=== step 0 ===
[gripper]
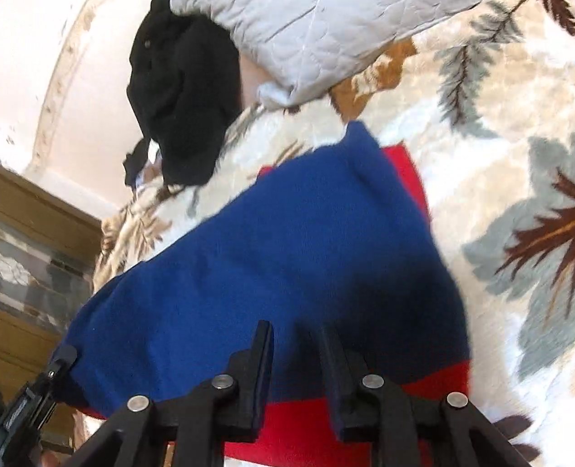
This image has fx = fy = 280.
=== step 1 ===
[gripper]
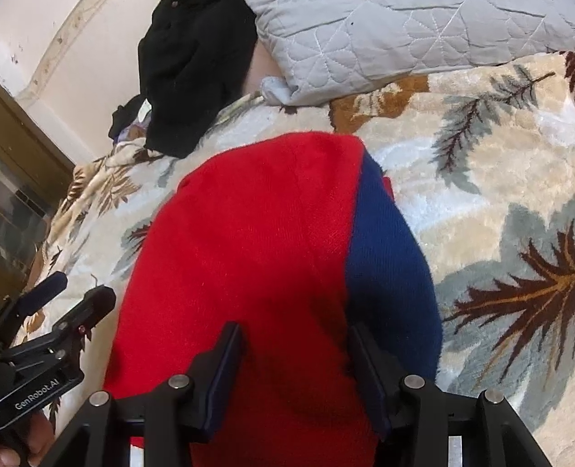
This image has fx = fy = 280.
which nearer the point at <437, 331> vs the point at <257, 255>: The point at <437, 331>.
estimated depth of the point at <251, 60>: 0.427 m.
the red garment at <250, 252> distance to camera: 0.140 m.
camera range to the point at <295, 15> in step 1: 0.260 m.
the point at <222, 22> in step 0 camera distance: 0.307 m.
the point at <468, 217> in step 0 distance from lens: 0.144 m.
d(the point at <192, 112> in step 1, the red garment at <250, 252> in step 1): 0.403 m.
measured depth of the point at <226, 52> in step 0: 0.408 m.
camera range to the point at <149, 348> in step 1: 0.128 m.
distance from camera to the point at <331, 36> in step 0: 0.247 m.
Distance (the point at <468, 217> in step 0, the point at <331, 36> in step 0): 0.239 m.
